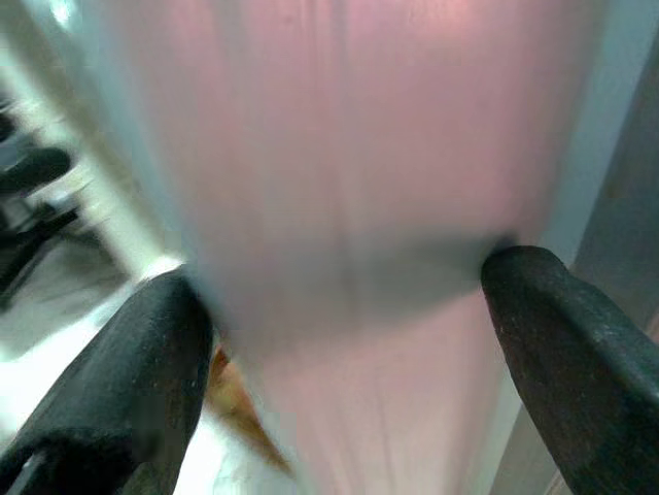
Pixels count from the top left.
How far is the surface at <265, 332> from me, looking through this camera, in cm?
Roughly 8.7 centimeters from the viewpoint.
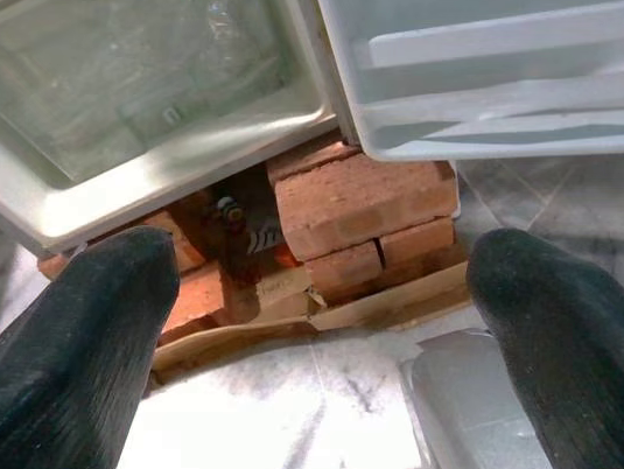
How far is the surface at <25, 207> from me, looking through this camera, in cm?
Roughly 55.6 centimeters from the viewpoint.
